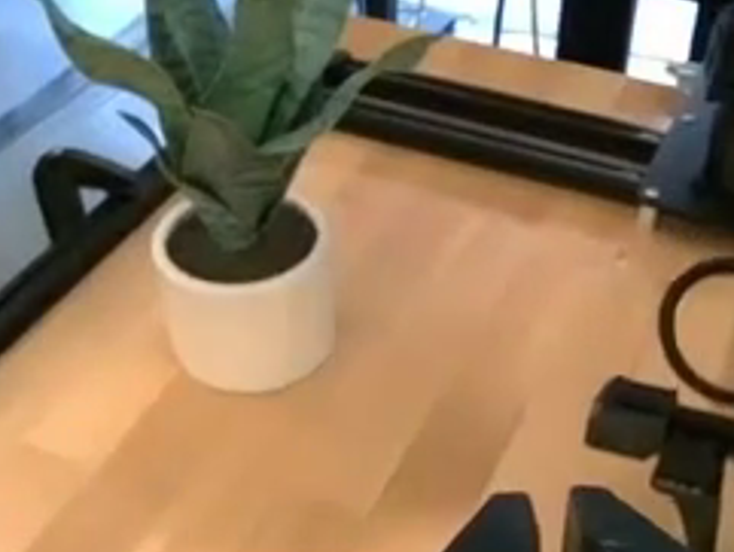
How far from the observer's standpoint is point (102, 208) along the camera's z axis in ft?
2.196

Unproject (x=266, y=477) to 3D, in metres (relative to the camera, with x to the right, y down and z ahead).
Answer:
(-0.051, 0.104, 0.507)

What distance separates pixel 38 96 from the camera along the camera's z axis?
2.684m

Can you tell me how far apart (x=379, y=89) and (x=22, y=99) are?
2105 millimetres

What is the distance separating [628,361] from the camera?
0.567m

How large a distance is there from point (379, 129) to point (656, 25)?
402 millimetres

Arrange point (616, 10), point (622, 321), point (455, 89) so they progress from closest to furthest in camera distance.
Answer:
point (622, 321) → point (455, 89) → point (616, 10)

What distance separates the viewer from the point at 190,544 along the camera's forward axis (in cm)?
47.5

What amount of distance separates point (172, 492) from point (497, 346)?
205mm

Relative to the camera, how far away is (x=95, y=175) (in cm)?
67.3

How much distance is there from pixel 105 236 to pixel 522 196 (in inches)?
11.10

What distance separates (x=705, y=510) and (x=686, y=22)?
0.702 metres

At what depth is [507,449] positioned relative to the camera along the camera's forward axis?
517 mm

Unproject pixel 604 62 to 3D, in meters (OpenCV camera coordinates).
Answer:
(0.245, -0.217, 1.019)

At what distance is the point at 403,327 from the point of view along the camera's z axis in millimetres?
593

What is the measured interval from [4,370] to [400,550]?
256mm

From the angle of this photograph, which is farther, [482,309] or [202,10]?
[482,309]

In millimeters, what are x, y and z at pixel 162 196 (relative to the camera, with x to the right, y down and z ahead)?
(-138, -52, 696)

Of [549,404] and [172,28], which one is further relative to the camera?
[549,404]

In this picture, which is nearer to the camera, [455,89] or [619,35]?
[455,89]

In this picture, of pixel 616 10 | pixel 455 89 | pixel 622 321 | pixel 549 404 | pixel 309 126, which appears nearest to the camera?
pixel 309 126

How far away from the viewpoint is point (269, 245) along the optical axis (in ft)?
1.792

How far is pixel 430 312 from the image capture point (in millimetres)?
603
